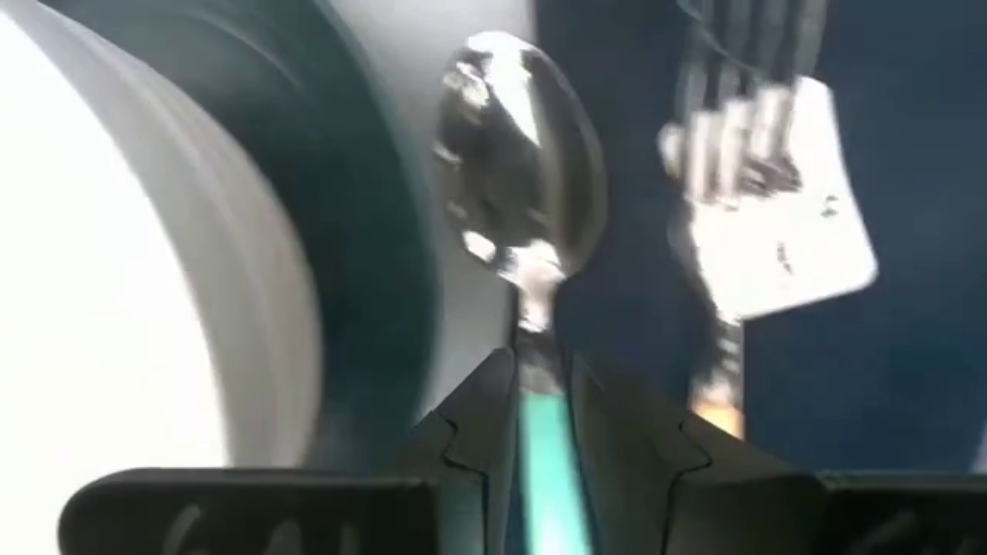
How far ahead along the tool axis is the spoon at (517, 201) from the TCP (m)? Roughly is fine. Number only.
0.02
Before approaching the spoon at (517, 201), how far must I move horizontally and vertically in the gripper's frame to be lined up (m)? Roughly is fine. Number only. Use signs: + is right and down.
(-0.01, -0.03)
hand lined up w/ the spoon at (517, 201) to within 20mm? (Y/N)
N
